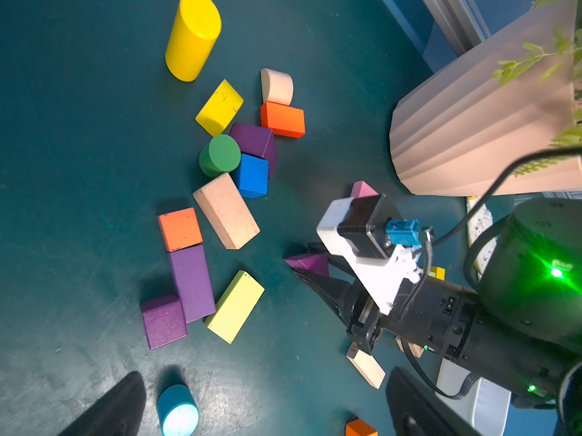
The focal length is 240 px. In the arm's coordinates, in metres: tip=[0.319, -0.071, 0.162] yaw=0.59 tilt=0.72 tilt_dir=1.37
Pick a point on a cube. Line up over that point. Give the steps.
Cube: pixel (163, 320)
Where the gripper would land: (184, 305)
Gap right in the image ≈ -0.016 m
Gap up in the image ≈ -0.008 m
Image right, in the arm's axes = (cos(yaw), sin(yaw)) = (cos(0.59), sin(0.59)) = (0.831, 0.556)
Image up, in the arm's axes = (-sin(yaw), cos(yaw)) = (-0.556, 0.831)
Move = gap right * image right + gap up * image up = -0.016 * (0.831, 0.556) + (-0.008) * (-0.556, 0.831) = (-0.009, -0.016) m
Target = tip + move = (0.319, -0.071) + (-0.009, -0.016) = (0.310, -0.087) m
Distance to move = sqrt((-0.009)^2 + (-0.016)^2) = 0.018 m
Lined up before moving (within 0.02 m)? 0.018 < 0.02, so yes
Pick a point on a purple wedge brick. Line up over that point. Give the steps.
Purple wedge brick: pixel (309, 262)
Where the gripper would land: (184, 305)
Gap right in the image ≈ 0.133 m
Gap up in the image ≈ 0.026 m
Image right, in the arm's axes = (cos(yaw), sin(yaw)) = (cos(0.59), sin(0.59)) = (0.831, 0.556)
Image up, in the arm's axes = (-sin(yaw), cos(yaw)) = (-0.556, 0.831)
Move = gap right * image right + gap up * image up = 0.133 * (0.831, 0.556) + 0.026 * (-0.556, 0.831) = (0.096, 0.096) m
Target = tip + move = (0.319, -0.071) + (0.096, 0.096) = (0.415, 0.025) m
Distance to move = sqrt(0.096^2 + 0.096^2) = 0.136 m
Lined up before moving (within 0.02 m)? 0.136 >= 0.02, so no
